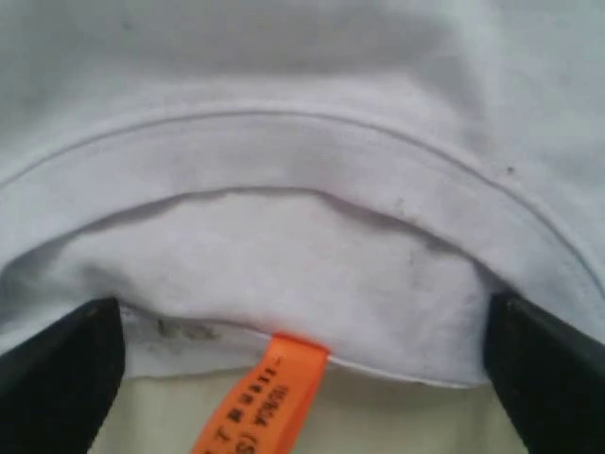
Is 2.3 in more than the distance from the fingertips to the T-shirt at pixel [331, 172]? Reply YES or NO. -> YES
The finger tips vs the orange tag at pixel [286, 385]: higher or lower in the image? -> In the image, the finger tips appear higher than the orange tag at pixel [286, 385].
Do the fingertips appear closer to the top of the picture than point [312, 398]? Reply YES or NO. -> YES.
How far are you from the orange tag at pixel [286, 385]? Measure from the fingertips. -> It measures 2.5 cm.
